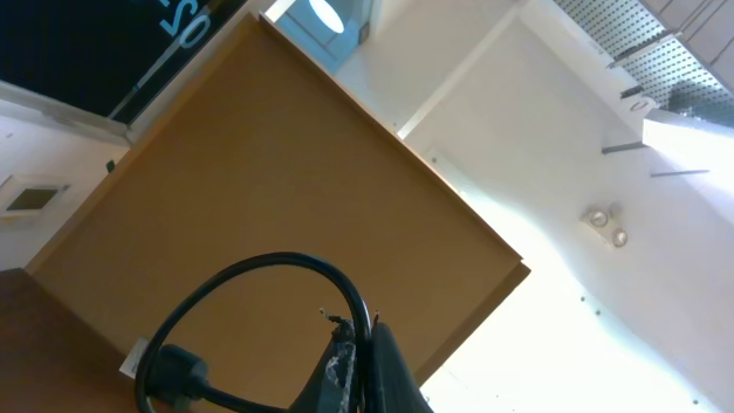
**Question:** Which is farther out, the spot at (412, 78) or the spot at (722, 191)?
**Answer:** the spot at (722, 191)

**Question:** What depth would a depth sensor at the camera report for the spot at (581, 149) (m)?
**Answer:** 2.57 meters

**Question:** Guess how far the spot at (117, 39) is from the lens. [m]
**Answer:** 0.67 meters

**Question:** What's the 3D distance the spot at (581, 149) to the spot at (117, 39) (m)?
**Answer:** 2.69 meters

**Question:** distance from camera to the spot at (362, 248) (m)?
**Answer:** 0.87 meters

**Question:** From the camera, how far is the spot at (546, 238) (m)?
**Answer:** 2.57 meters

